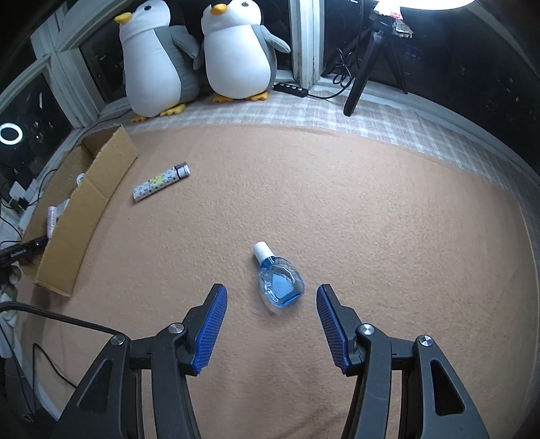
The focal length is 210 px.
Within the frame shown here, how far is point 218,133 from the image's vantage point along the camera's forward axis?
274 millimetres

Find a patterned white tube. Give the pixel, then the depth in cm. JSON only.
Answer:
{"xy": [160, 181], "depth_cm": 22.6}

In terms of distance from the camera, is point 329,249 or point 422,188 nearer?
point 329,249

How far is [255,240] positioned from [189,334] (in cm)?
12.3

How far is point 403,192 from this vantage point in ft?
0.666

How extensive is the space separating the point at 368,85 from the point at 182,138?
0.381 metres

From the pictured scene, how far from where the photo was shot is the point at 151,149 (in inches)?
10.96

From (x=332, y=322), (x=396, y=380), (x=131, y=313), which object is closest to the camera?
(x=332, y=322)

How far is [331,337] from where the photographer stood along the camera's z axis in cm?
8.3

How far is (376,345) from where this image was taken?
6.4 centimetres

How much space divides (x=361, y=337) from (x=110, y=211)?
1.025 feet

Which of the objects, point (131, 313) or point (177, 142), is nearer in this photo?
point (131, 313)

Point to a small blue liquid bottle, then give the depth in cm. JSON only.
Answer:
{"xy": [280, 279], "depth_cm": 15.8}

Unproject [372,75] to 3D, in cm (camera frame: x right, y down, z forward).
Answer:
(21.7, -34.1, 30.8)

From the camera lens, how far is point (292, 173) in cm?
22.4

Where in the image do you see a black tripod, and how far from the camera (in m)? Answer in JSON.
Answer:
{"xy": [363, 68], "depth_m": 0.217}

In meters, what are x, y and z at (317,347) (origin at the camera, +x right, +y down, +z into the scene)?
(0.036, 0.088, 0.143)

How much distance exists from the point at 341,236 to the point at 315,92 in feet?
0.992

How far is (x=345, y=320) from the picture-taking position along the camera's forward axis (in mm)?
82

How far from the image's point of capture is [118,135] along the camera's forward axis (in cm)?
21.7

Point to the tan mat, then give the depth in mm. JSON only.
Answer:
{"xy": [371, 220], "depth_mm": 191}
